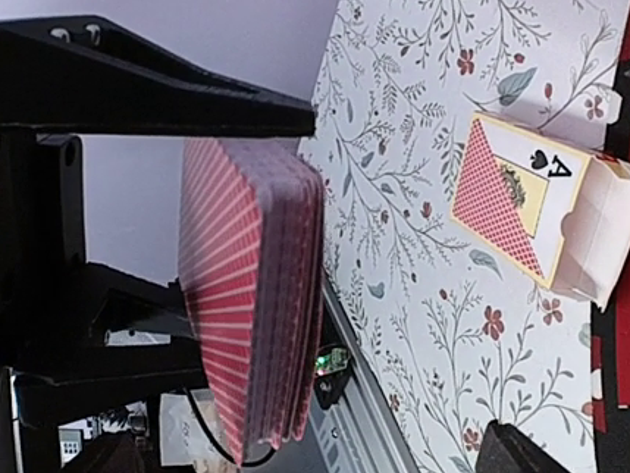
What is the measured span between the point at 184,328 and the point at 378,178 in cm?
27.4

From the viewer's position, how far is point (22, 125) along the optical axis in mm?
89

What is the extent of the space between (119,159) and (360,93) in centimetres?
32.3

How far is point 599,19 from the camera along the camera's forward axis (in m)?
0.199

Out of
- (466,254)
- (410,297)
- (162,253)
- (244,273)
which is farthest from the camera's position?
(162,253)

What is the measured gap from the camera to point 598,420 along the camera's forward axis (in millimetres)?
199

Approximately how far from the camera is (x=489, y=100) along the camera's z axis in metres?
0.279

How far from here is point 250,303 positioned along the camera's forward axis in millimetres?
86

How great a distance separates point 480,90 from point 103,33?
0.233m

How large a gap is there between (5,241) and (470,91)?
273 millimetres

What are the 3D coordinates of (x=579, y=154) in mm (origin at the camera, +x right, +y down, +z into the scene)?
(114, -33, 194)

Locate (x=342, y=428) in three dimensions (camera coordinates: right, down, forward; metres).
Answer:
(0.026, 0.177, 0.442)

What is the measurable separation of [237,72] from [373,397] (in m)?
0.388

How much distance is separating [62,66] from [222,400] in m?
0.081

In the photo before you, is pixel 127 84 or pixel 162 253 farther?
pixel 162 253

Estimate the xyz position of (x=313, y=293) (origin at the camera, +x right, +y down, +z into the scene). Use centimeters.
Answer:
(0.0, 1.0, 9.1)

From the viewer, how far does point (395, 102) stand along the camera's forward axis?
379mm

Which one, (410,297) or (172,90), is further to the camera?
(410,297)

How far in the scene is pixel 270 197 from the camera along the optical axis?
80mm

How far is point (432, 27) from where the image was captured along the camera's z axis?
1.085 ft

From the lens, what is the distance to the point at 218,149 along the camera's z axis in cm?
10.3

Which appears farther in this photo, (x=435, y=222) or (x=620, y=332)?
(x=435, y=222)

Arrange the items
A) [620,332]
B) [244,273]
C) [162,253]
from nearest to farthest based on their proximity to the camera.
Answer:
[244,273], [620,332], [162,253]
